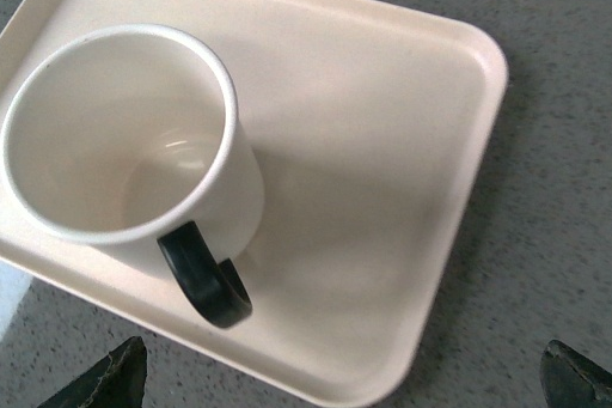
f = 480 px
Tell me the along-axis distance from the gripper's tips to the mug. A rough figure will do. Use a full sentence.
The approach depth from the fingertips to the mug is about 171 millimeters.
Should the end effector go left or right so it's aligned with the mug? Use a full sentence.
The mug is positioned to the gripper's left.
